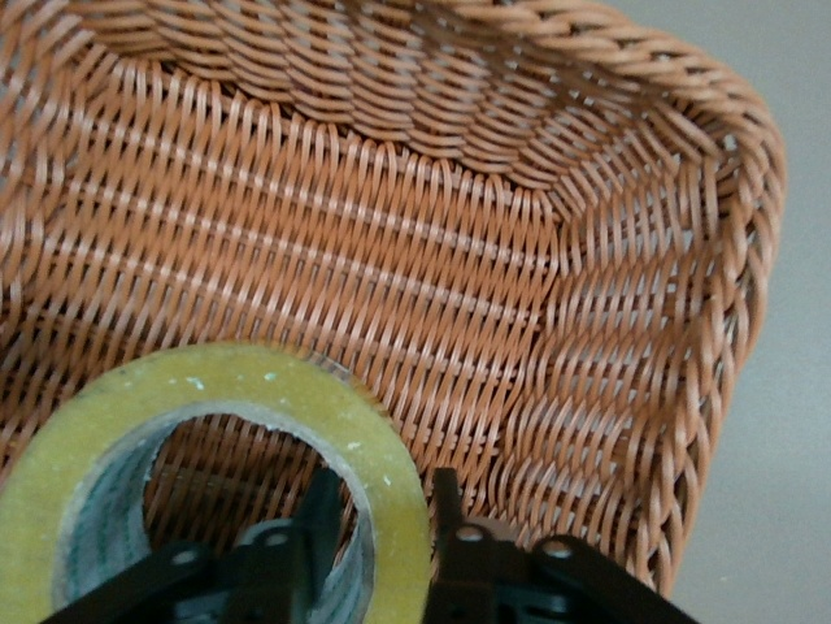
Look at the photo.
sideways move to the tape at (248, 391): 32 mm to the left.
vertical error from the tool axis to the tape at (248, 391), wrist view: 45 mm up.
